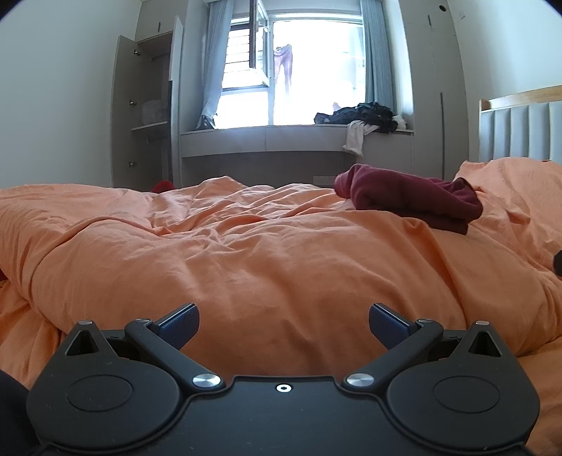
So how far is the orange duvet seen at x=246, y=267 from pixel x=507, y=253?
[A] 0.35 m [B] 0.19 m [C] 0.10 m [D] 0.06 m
A
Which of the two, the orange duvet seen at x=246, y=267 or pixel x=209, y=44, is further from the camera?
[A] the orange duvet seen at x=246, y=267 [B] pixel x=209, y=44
B
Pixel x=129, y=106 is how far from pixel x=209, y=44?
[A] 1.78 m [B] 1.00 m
B
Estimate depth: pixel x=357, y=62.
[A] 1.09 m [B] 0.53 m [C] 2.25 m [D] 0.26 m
C
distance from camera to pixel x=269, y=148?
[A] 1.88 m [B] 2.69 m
A
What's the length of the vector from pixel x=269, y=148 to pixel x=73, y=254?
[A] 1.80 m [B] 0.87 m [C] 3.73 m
A
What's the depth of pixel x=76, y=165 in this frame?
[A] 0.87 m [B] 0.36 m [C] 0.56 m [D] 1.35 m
D
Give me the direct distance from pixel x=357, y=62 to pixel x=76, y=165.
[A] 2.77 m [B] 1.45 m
A
